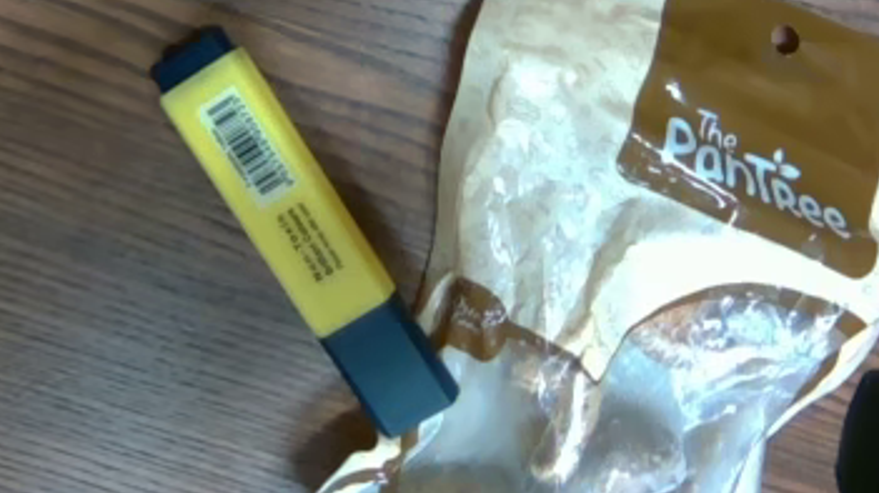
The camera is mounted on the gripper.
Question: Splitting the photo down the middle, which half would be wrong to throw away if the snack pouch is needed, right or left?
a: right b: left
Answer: a

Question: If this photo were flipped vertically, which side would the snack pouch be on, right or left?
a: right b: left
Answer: a

